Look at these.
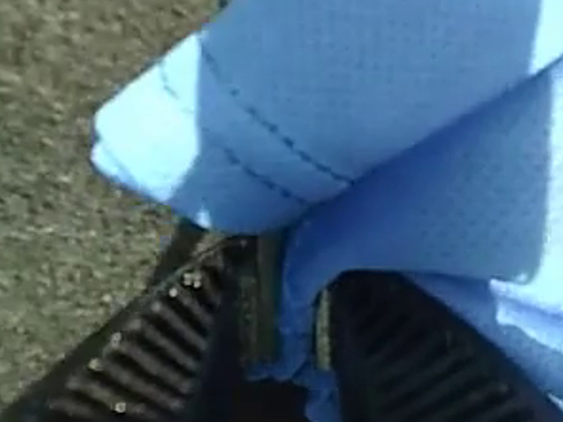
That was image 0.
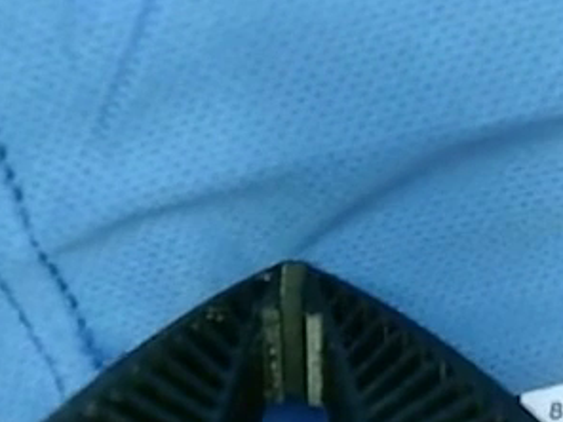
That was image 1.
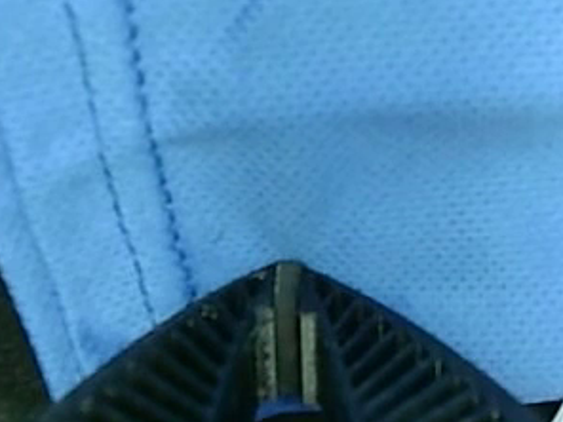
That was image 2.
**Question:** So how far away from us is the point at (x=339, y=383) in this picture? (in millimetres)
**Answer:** Around 102 millimetres.

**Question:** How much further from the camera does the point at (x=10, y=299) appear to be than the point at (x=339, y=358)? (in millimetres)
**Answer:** 29 millimetres farther.

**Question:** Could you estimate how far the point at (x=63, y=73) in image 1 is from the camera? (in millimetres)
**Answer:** About 114 millimetres from the camera.

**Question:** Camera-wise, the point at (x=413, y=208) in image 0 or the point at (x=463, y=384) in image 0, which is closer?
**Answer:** the point at (x=463, y=384) in image 0

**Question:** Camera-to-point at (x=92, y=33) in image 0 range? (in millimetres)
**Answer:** It's roughly 136 millimetres from the lens.

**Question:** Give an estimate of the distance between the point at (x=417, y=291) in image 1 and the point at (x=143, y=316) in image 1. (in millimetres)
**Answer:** About 40 millimetres apart.

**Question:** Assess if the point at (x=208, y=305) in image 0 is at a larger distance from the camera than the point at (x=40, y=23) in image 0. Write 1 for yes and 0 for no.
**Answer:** 0

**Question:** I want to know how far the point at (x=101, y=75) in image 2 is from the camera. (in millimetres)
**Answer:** I'd say 117 millimetres.

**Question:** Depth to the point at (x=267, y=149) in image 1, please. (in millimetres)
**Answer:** 117 millimetres.

